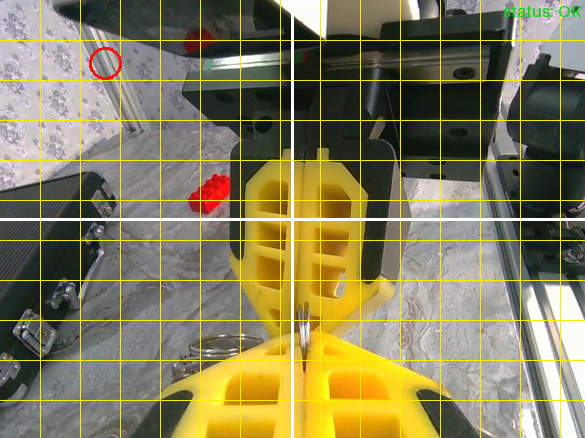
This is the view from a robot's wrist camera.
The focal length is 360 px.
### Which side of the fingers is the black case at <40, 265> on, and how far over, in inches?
left: 10.0

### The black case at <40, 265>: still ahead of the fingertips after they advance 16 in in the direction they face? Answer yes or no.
No

